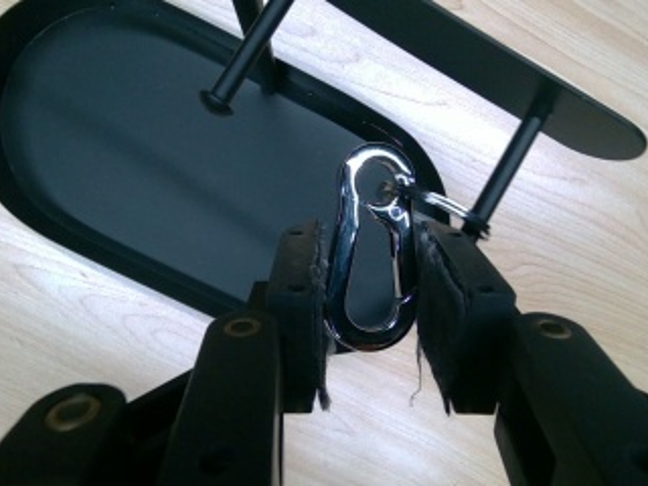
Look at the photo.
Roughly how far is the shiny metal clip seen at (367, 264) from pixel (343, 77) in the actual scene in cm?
12.4 centimeters
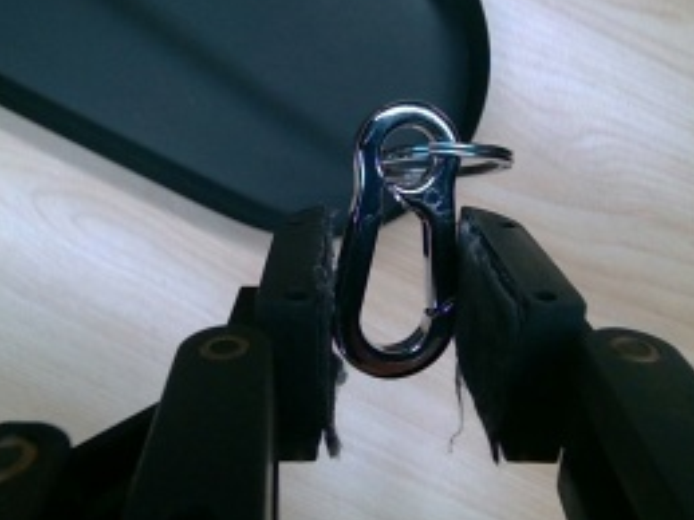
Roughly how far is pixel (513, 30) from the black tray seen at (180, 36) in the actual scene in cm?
15.8 centimeters
